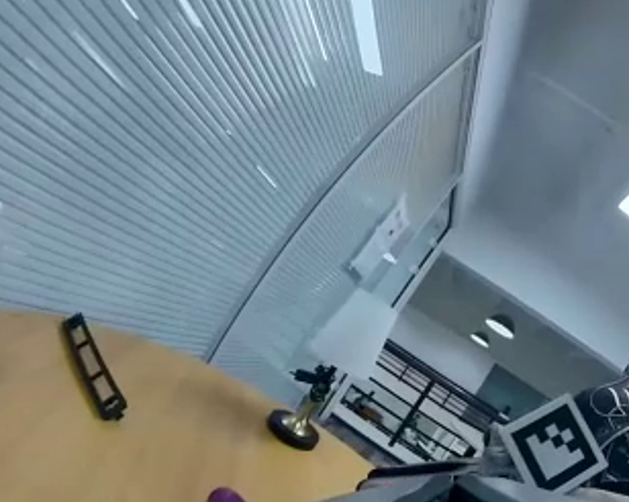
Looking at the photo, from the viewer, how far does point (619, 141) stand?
4.900 feet

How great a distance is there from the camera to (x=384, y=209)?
1.60 m

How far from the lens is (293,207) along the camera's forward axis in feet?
3.62

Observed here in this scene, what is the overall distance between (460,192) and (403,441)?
2.61 metres

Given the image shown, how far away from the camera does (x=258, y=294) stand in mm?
1157

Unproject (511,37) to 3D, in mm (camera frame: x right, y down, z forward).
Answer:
(945, -1283, 1396)

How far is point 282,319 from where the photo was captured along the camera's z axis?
1.39 metres

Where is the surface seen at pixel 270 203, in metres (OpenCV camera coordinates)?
(-0.134, -0.145, 1.013)

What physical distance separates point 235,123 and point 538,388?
180.36 inches

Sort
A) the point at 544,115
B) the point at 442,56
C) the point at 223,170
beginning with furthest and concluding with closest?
the point at 544,115 → the point at 442,56 → the point at 223,170

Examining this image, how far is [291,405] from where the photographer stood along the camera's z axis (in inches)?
78.42

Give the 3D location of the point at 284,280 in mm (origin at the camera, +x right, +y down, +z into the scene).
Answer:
(-115, 112, 1255)

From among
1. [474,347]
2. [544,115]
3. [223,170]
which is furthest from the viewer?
[474,347]

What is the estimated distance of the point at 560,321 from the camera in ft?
7.69

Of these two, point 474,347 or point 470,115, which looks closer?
point 470,115

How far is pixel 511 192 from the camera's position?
8.833 feet

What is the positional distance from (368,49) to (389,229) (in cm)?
97.5

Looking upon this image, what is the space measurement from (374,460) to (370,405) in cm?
85.1

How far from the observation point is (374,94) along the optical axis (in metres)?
1.07

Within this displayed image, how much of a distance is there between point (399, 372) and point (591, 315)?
2392mm

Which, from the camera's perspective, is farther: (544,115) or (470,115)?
(544,115)

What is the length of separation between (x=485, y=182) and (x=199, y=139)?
2838mm

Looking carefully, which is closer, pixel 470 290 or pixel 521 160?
pixel 521 160
